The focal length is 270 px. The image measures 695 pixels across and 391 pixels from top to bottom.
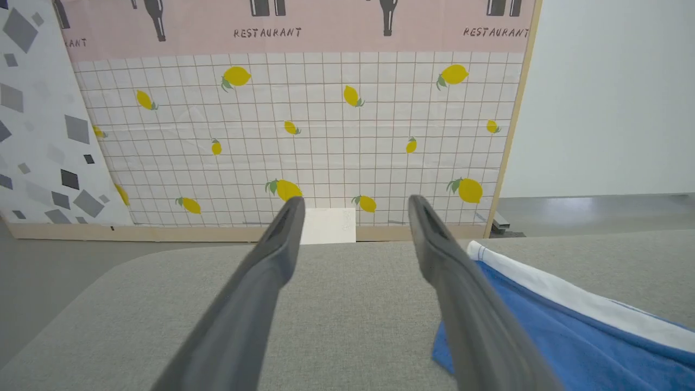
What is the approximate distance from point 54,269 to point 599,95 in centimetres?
194.9

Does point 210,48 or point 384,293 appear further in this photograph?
point 210,48

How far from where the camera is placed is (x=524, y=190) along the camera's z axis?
1.03 m

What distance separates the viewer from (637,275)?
288 millimetres

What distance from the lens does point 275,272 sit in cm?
8.0

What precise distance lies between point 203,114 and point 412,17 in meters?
0.62

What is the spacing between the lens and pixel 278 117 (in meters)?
0.75

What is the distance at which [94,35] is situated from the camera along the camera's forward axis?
0.66 m

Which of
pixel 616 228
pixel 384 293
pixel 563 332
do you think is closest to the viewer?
pixel 563 332

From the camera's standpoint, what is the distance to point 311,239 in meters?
0.72

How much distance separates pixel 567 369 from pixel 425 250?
0.21 meters

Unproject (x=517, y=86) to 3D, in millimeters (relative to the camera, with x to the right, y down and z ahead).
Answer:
(469, -272, 715)

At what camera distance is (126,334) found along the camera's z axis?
24.5 cm

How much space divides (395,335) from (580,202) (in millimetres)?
1240

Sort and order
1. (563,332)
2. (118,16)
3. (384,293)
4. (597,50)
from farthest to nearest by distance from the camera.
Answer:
(597,50)
(118,16)
(384,293)
(563,332)

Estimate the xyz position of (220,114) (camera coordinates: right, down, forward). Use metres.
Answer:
(-0.356, -0.201, 0.747)

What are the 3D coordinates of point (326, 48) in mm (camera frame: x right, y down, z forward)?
(-50, -351, 677)

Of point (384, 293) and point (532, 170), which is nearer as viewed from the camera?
point (384, 293)

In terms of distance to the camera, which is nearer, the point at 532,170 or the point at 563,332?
the point at 563,332

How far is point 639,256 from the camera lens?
32.1 centimetres

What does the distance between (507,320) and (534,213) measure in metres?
1.26

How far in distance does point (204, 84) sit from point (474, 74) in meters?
0.73

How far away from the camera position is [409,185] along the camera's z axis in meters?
0.84
